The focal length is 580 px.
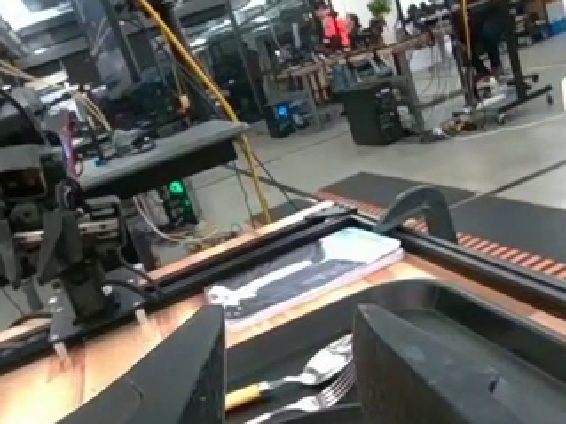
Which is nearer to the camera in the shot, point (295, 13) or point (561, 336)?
point (561, 336)

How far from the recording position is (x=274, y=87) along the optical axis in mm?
5764

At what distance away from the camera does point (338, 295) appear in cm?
61.8

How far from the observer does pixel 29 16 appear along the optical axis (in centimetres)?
508.1

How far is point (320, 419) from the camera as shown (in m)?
0.372

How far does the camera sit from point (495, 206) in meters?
3.063

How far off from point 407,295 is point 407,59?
4848mm

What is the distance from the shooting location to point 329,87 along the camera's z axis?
5858 millimetres

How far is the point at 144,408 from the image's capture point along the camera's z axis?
0.210 ft

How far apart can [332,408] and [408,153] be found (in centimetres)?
448.1

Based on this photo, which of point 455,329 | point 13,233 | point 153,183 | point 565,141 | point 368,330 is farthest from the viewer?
point 565,141

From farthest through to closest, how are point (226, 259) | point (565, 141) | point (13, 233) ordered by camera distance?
point (565, 141), point (226, 259), point (13, 233)

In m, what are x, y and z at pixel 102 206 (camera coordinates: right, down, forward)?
(-0.190, -0.005, 0.587)

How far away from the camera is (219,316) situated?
9.6 cm

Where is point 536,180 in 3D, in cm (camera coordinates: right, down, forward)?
(139.4, -17.4, 325.0)

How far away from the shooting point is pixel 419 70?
17.303 feet

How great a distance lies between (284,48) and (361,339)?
580.0cm

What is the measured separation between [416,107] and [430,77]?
0.420 m

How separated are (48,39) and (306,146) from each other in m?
2.626

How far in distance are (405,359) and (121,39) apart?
4.196 feet

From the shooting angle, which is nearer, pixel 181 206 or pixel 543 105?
pixel 181 206

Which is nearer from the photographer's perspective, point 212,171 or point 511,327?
point 511,327

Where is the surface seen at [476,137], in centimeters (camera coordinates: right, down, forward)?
(148.4, -57.3, 453.3)
